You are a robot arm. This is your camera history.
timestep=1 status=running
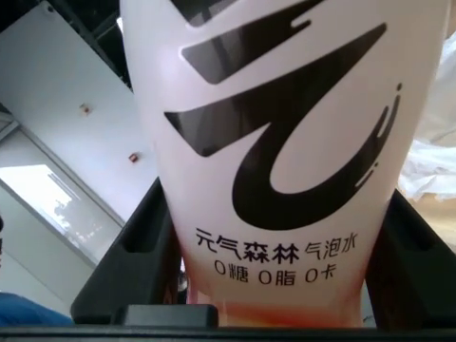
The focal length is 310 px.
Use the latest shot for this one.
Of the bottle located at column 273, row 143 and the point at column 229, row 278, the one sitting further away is the point at column 229, row 278.
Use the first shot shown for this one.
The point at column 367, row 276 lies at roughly 9.5 cm from the camera.
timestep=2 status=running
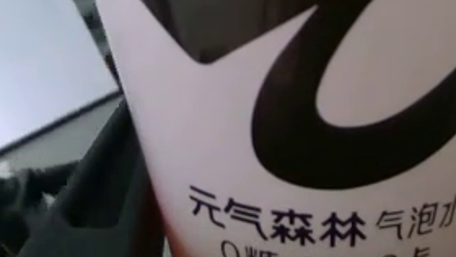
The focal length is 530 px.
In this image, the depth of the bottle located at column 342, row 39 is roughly 5.5 cm.
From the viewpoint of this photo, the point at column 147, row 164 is 8.5 cm away.
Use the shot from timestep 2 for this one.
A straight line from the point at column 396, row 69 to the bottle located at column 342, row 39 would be 0.7 cm long.
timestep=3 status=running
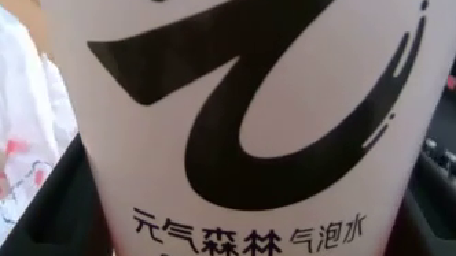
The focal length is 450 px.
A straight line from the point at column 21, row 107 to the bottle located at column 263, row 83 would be 36.1 cm long.
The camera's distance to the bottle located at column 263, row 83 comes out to 5.7 cm.
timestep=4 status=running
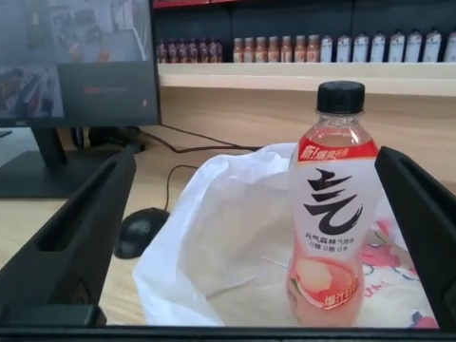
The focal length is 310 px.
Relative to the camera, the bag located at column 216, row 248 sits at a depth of 33.3 cm.
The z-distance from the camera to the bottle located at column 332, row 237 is 21.6 cm.
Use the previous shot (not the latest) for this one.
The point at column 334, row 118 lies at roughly 6.1 cm from the camera.
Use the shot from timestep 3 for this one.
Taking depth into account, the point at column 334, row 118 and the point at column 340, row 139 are 0.4 cm apart.
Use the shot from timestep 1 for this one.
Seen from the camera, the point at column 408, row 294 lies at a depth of 6.9 cm.
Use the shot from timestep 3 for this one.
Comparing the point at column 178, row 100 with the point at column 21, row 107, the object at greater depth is the point at column 21, row 107.
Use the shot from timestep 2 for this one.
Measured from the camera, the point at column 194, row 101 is 6.5 cm away.
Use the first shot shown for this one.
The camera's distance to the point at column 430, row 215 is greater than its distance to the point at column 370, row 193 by 31.7 cm.
